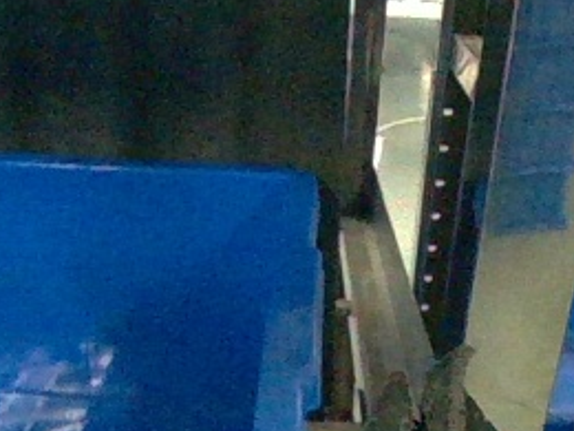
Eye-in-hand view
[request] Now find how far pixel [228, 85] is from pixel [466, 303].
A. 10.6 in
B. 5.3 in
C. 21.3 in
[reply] A. 10.6 in
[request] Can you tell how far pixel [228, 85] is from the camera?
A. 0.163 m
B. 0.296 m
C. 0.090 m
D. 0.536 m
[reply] D. 0.536 m
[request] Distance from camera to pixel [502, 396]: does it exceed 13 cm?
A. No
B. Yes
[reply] B. Yes
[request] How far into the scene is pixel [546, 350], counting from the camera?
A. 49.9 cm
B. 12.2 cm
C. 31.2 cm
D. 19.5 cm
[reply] C. 31.2 cm
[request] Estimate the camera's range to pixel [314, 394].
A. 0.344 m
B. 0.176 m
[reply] A. 0.344 m
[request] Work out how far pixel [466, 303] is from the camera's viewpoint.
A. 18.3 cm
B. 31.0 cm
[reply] B. 31.0 cm
